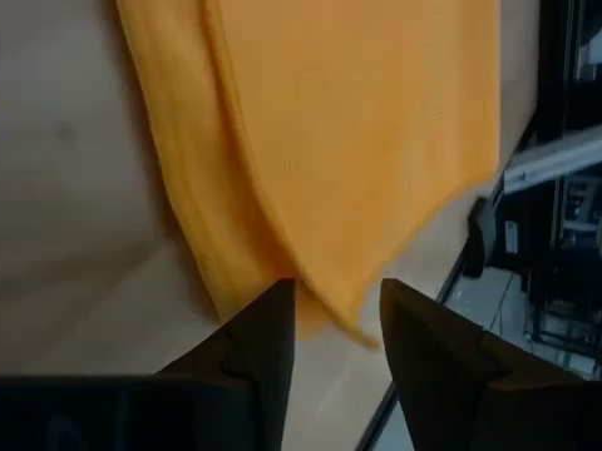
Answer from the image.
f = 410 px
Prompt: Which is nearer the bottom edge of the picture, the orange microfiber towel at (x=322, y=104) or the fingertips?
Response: The fingertips.

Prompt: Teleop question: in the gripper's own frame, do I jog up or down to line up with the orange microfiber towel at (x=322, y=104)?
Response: Up.

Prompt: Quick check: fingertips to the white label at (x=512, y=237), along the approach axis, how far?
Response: 34.0 cm.

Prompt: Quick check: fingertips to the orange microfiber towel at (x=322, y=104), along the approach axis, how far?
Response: 3.1 cm.

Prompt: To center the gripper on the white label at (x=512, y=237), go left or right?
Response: Right!

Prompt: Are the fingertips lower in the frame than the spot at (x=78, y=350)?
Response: No.

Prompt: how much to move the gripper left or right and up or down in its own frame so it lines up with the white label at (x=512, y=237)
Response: 22.7 cm right, 11.2 cm down.

